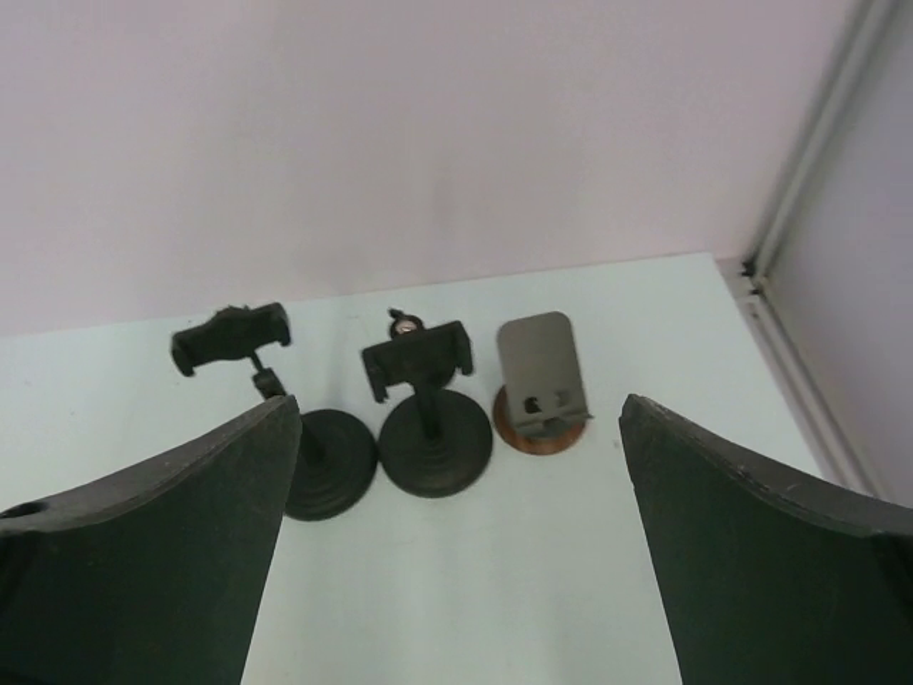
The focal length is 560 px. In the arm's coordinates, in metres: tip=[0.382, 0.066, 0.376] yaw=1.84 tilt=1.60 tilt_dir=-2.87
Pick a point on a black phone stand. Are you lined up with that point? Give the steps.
Black phone stand: at (435, 443)
Going straight down, the gripper lands at: (518, 676)
Offset right in the picture ≈ -0.065 m
Offset up in the picture ≈ 0.190 m
Picture right, in the arm's axes = (cos(yaw), sin(yaw)) = (cos(1.84), sin(1.84)) = (-0.266, 0.964)
Picture up, in the arm's axes = (-sin(yaw), cos(yaw)) = (-0.964, -0.266)
Move = offset right * picture right + offset up * picture up = -0.065 * (-0.266, 0.964) + 0.190 * (-0.964, -0.266) = (-0.166, -0.113) m
Goal = tip + move = (0.382, 0.066) + (-0.166, -0.113) = (0.216, -0.047) m
Distance to move = sqrt((-0.166)^2 + (-0.113)^2) = 0.201 m
Lined up (within 0.02 m)? 0.201 >= 0.02, so no
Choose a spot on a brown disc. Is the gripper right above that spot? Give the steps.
Brown disc: at (534, 445)
Going straight down, the gripper lands at: (518, 676)
Offset right in the picture ≈ 0.027 m
Offset up in the picture ≈ 0.189 m
Picture right, in the arm's axes = (cos(yaw), sin(yaw)) = (cos(1.84), sin(1.84)) = (-0.266, 0.964)
Picture up, in the arm's axes = (-sin(yaw), cos(yaw)) = (-0.964, -0.266)
Move = offset right * picture right + offset up * picture up = 0.027 * (-0.266, 0.964) + 0.189 * (-0.964, -0.266) = (-0.189, -0.024) m
Goal = tip + move = (0.382, 0.066) + (-0.189, -0.024) = (0.193, 0.042) m
Distance to move = sqrt((-0.189)^2 + (-0.024)^2) = 0.191 m
Lined up (within 0.02 m)? 0.191 >= 0.02, so no
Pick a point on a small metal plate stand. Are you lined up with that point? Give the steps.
Small metal plate stand: at (539, 410)
Going straight down, the gripper lands at: (518, 676)
Offset right in the picture ≈ 0.033 m
Offset up in the picture ≈ 0.196 m
Picture right, in the arm's axes = (cos(yaw), sin(yaw)) = (cos(1.84), sin(1.84)) = (-0.266, 0.964)
Picture up, in the arm's axes = (-sin(yaw), cos(yaw)) = (-0.964, -0.266)
Move = offset right * picture right + offset up * picture up = 0.033 * (-0.266, 0.964) + 0.196 * (-0.964, -0.266) = (-0.198, -0.020) m
Goal = tip + move = (0.382, 0.066) + (-0.198, -0.020) = (0.184, 0.046) m
Distance to move = sqrt((-0.198)^2 + (-0.020)^2) = 0.199 m
Lined up (within 0.02 m)? 0.199 >= 0.02, so no
